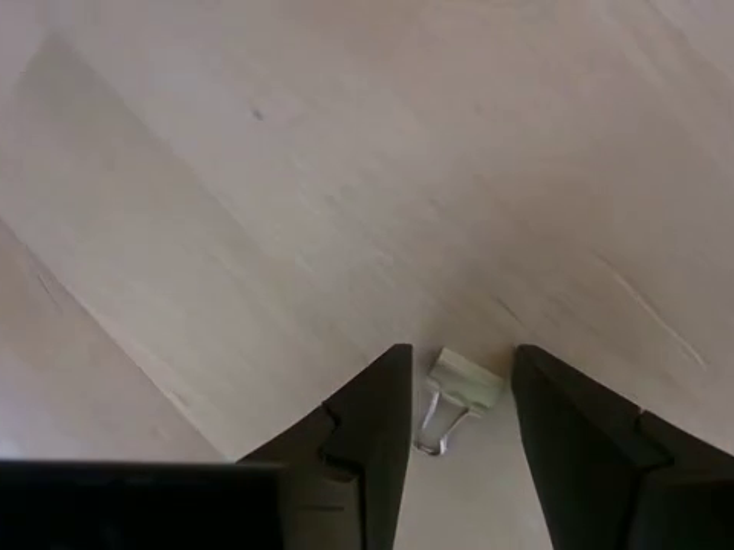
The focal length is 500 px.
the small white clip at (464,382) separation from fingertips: 0.4 inches
